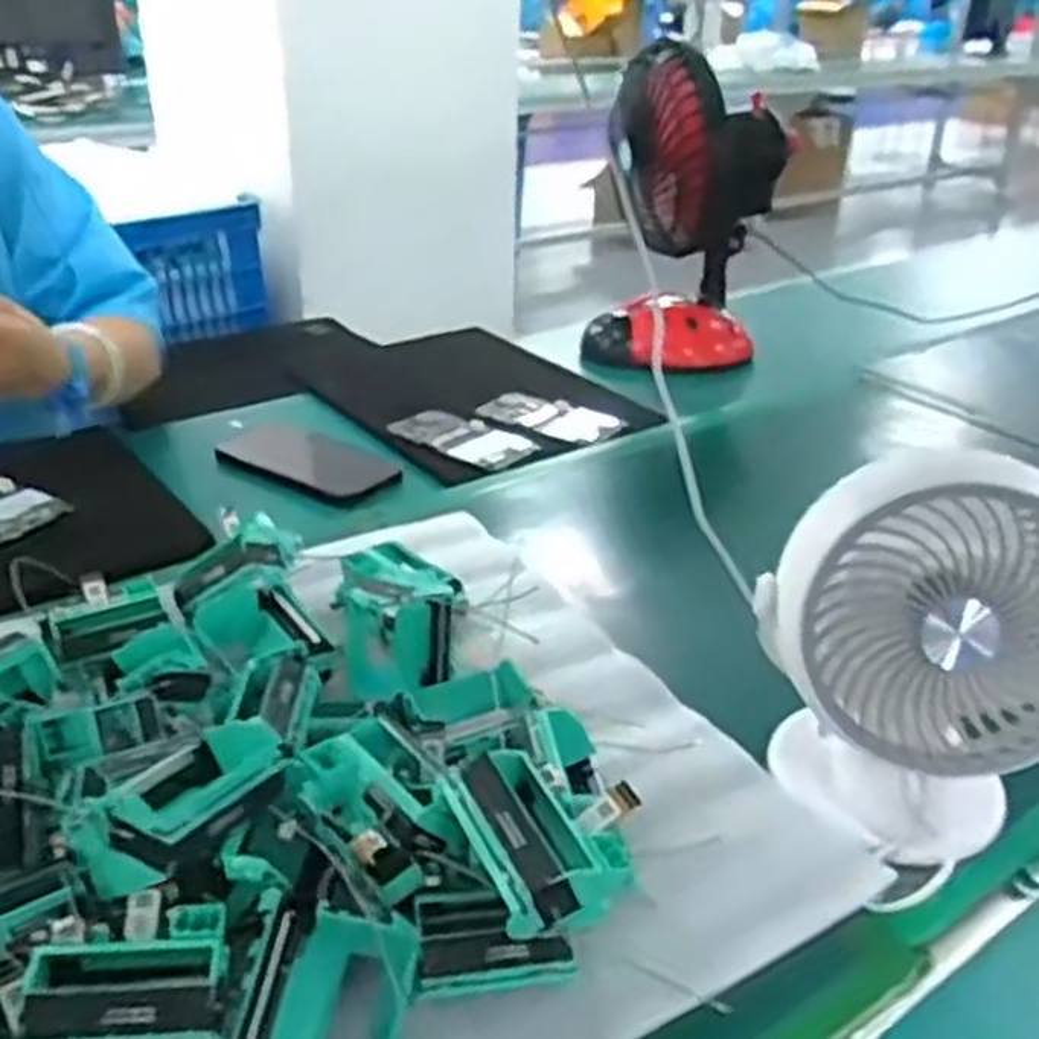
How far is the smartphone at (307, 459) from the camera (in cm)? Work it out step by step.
Opposite edges: (232, 435), (382, 489)
Actual span parallel to the image plane: about 13.7 cm
Span in the image = sqrt((382 - 232)^2 + (489 - 435)^2) = 159 px
Focal length: about 1070 px
Distance from the camera = focal length * actual span / span in the image = 1070 * 13.7 / 159 = 92.2 cm
